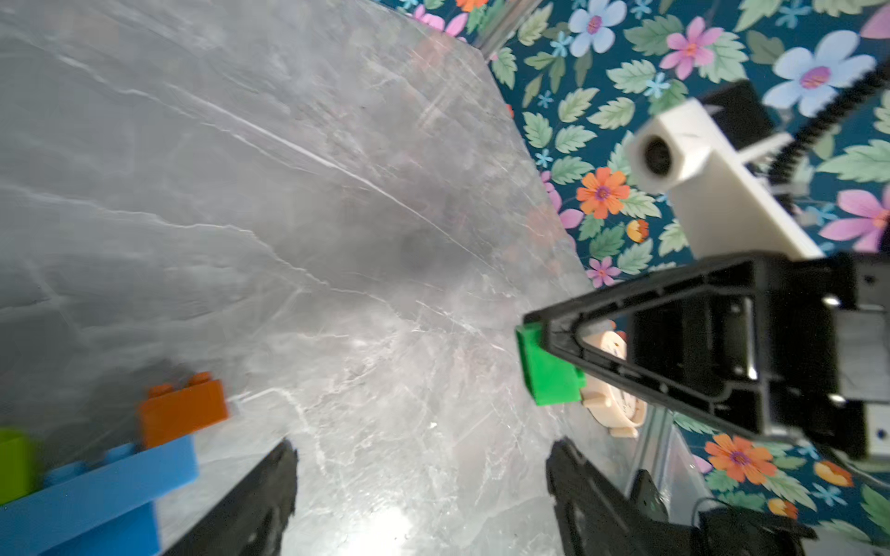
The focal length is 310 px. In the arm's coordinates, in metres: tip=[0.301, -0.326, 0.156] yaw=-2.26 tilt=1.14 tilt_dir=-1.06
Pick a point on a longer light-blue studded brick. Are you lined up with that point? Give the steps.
Longer light-blue studded brick: at (69, 508)
Where the gripper would land, going straight down: (288, 469)
Gap right in the picture ≈ -0.086 m
Gap up in the picture ≈ -0.015 m
Picture right, in the arm's axes = (cos(yaw), sin(yaw)) = (cos(-2.26), sin(-2.26)) = (-0.636, -0.772)
Picture up, in the arm's axes = (-sin(yaw), cos(yaw)) = (0.772, -0.636)
Move = gap right * picture right + gap up * picture up = -0.086 * (-0.636, -0.772) + (-0.015) * (0.772, -0.636) = (0.043, 0.076) m
New position = tip + move = (0.301, -0.326) + (0.043, 0.076) = (0.344, -0.250) m
Distance to move = sqrt(0.043^2 + 0.076^2) = 0.087 m
Lined up (within 0.02 m)? 0.087 >= 0.02, so no
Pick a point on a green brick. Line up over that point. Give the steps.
Green brick: at (554, 381)
Where the gripper would land, going straight down: (288, 469)
Gap right in the picture ≈ 0.058 m
Gap up in the picture ≈ 0.027 m
Picture right, in the arm's axes = (cos(yaw), sin(yaw)) = (cos(-2.26), sin(-2.26)) = (-0.636, -0.772)
Picture up, in the arm's axes = (-sin(yaw), cos(yaw)) = (0.772, -0.636)
Move = gap right * picture right + gap up * picture up = 0.058 * (-0.636, -0.772) + 0.027 * (0.772, -0.636) = (-0.016, -0.062) m
New position = tip + move = (0.301, -0.326) + (-0.016, -0.062) = (0.285, -0.388) m
Distance to move = sqrt((-0.016)^2 + (-0.062)^2) = 0.064 m
Lined up already (within 0.02 m)? 0.064 >= 0.02, so no
